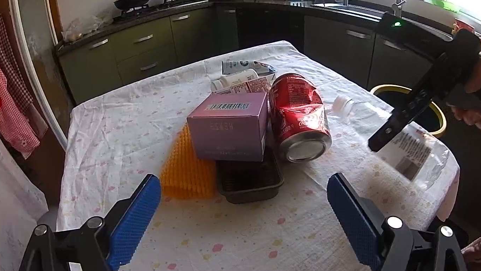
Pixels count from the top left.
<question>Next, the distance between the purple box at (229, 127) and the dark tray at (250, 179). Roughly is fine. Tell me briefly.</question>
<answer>Looks like 6 centimetres.</answer>
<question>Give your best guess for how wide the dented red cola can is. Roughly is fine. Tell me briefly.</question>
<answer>About 7 centimetres.</answer>
